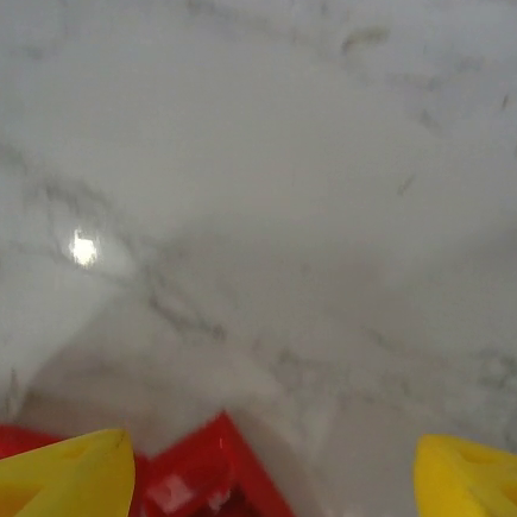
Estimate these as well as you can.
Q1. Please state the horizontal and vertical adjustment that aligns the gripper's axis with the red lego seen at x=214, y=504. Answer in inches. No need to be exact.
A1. 1 in to the left / 2 in down.

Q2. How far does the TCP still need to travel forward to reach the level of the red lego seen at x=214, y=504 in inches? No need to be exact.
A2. Roughly 1 in.

